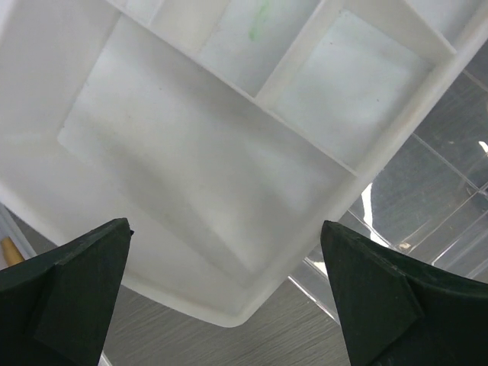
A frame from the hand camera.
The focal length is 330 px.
- How much do the fingers need to go left or right to get in line with the white tray seen at (206, 118), in m?
- 0.009 m to the left
- how much further does the gripper need to advance to be level with the white tray seen at (206, 118)
A) 0.062 m B) 0.035 m C) 0.110 m D) 0.019 m
- A
